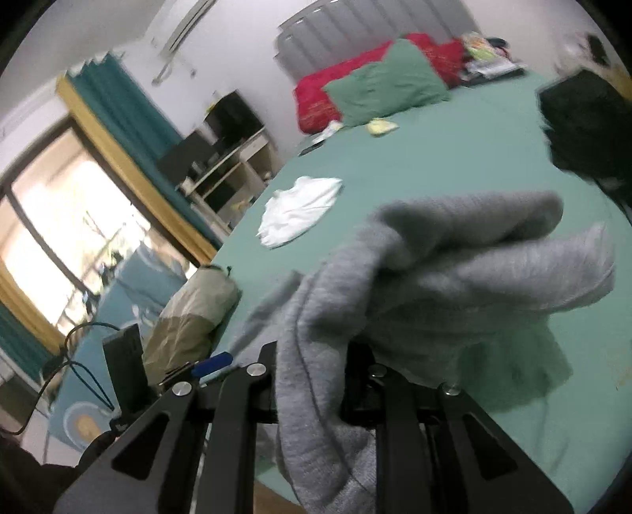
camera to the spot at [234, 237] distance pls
Estimated at 95.2 centimeters.
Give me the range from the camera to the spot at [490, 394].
16.8 centimeters or so.
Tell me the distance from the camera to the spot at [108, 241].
The depth is 232.2 centimeters.
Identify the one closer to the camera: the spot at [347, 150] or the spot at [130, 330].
It's the spot at [130, 330].
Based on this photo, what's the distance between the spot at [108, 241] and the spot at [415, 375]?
Roughly 353.2 centimeters in a straight line.
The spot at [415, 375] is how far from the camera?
It's 11.8 centimeters away.
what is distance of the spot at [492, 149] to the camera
It's roughly 40.4 centimeters from the lens.
